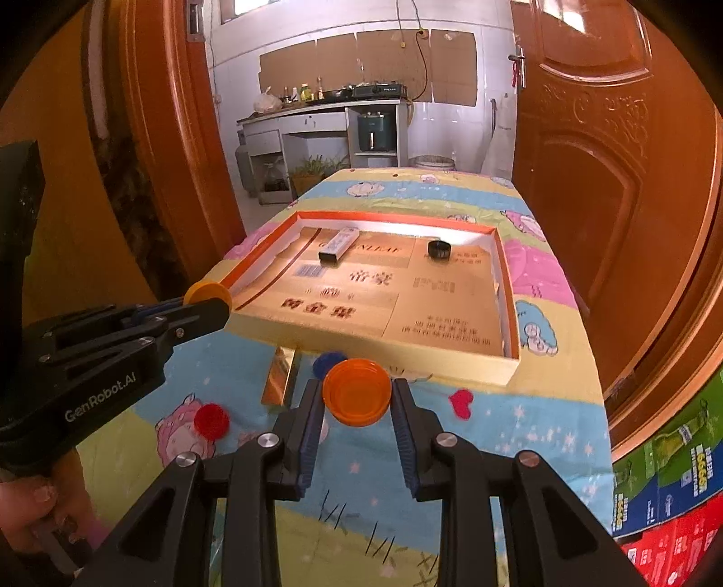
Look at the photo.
Tell me the distance from the camera to the small white carton located at x=338, y=244.
35.5 centimeters

please estimate depth for the box located at x=397, y=349
20.7 centimeters

Which is at less depth: the black cap located at x=439, y=248 or the cartoon-print cloth located at x=496, y=430?
the cartoon-print cloth

Relative to the camera, is pixel x=274, y=333 nearer than the gold carton located at x=281, y=377? True or false?
false

Tell me: the red cap located at x=211, y=419 or pixel x=572, y=210, which is nearer the camera?
the red cap located at x=211, y=419

What's the distance to the orange cap located at x=357, y=392 from the camera position?
11.8 centimeters

